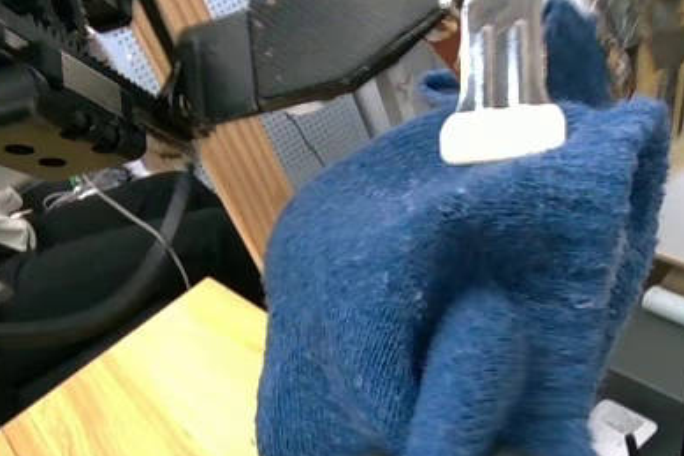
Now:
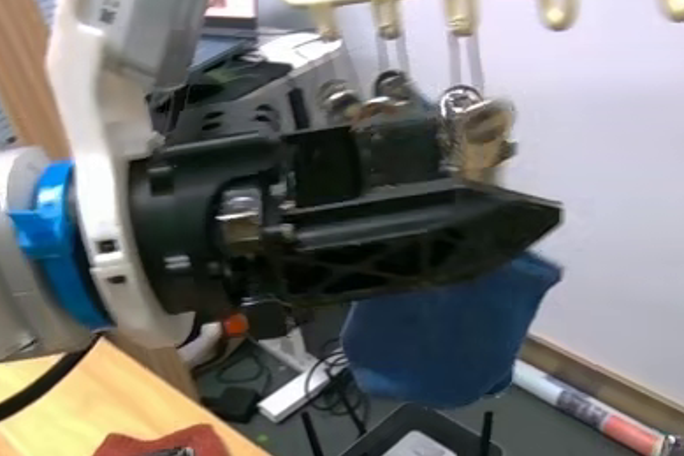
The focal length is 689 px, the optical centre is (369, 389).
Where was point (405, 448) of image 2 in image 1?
[597, 419]
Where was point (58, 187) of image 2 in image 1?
moved
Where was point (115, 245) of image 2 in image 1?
moved
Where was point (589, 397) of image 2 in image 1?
out of view
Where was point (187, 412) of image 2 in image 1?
hidden
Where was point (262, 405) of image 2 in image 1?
hidden
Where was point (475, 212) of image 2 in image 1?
moved
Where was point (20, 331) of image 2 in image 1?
moved
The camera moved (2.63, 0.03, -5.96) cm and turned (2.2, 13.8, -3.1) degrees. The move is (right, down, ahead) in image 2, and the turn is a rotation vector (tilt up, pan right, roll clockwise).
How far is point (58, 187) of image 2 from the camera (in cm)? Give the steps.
Same point in image 1: it moved, so can't triangulate
Depth by eye ≈ 18.9 cm
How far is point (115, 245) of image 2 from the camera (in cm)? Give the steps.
Same point in image 1: it moved, so can't triangulate
Depth by eye ≈ 18.6 cm
